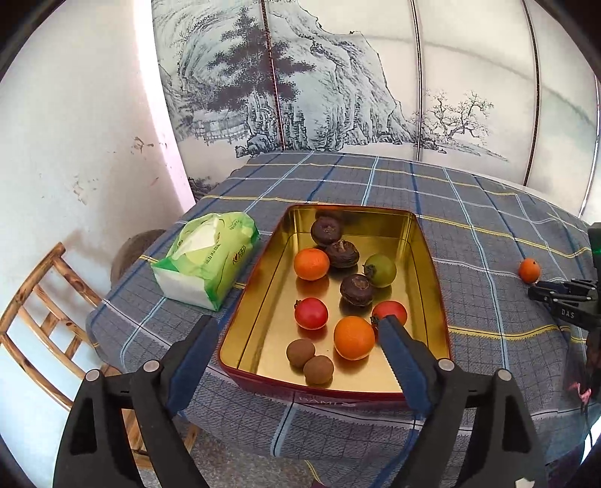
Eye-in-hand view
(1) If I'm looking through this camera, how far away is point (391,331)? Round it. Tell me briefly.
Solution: The depth of point (391,331) is 9 cm.
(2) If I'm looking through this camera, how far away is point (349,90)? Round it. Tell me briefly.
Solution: The depth of point (349,90) is 60 cm.
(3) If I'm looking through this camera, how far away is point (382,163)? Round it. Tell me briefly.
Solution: The depth of point (382,163) is 57 cm.
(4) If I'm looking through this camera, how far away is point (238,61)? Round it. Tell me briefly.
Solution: The depth of point (238,61) is 58 cm.
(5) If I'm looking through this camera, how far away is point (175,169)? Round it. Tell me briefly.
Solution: The depth of point (175,169) is 92 cm.
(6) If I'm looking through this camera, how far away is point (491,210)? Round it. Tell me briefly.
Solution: The depth of point (491,210) is 36 cm.
